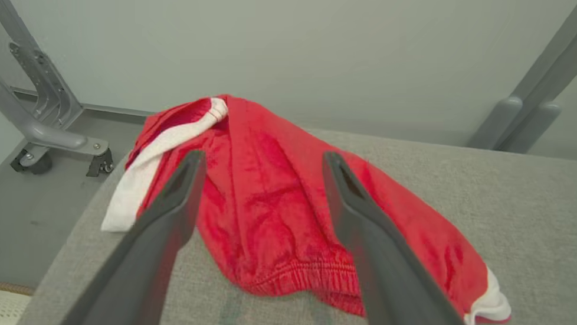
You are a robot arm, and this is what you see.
(1) distance from camera to the surface at <105, 129>? Reply in plain English.
Solution: 0.729 m.
(2) What's nearer the camera in this picture, the surface at <108, 117> or the surface at <511, 276>? Reply in plain English.
Solution: The surface at <511, 276>.
(3) Judging from the image, how far is the surface at <105, 129> from the surface at <511, 276>? Reply in plain English.
Solution: About 0.848 m, straight-line.
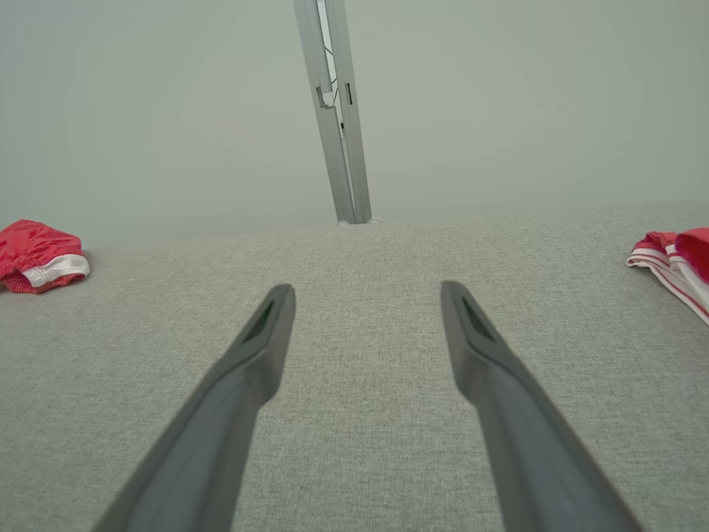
(4) distance from camera to the surface at <412, 413>? Reply in plain English.
Solution: 0.212 m.
(5) What's nearer the camera in this picture, the surface at <522, 388> or the surface at <586, 312>? Reply in plain English.
Solution: The surface at <522, 388>.
(6) Judging from the image, how far is the surface at <385, 305> from the surface at <522, 388>? Reply in plain English.
Solution: About 0.224 m, straight-line.
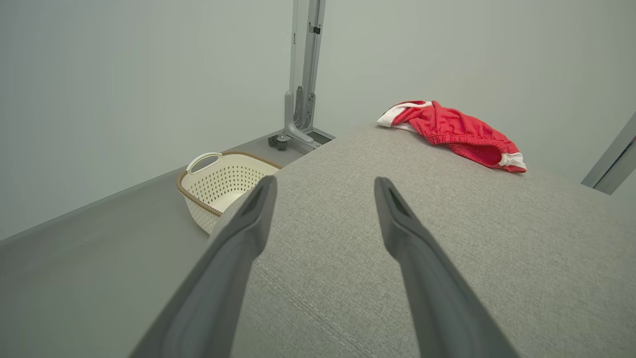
(7) distance from camera to the surface at <561, 125>? Reply in plain English.
Solution: 0.620 m.
(8) What's nearer the camera in this picture, the surface at <258, 147> or the surface at <516, 91>? Reply in plain English.
Solution: The surface at <516, 91>.
(9) Judging from the image, how far is the surface at <146, 114> from the surface at <119, 273>? Reply in plain English.
Solution: About 0.394 m, straight-line.
